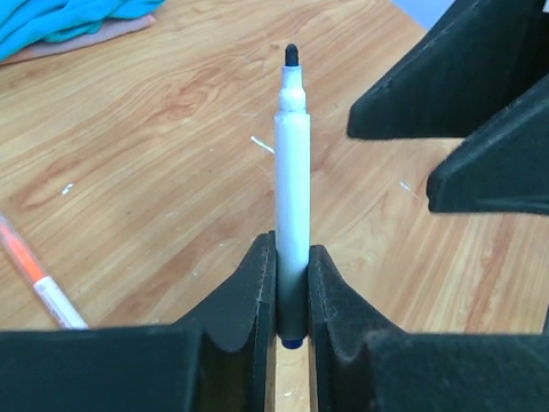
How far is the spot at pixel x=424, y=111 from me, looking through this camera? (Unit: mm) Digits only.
160

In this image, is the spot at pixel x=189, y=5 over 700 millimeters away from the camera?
No

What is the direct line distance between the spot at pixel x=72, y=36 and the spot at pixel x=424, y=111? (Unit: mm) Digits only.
292

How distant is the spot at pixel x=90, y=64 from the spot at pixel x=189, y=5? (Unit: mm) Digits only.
134

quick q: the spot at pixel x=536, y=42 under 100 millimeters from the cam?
No

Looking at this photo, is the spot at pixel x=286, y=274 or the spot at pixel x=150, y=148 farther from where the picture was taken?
spot at pixel x=150, y=148

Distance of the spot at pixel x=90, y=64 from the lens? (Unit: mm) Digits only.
351

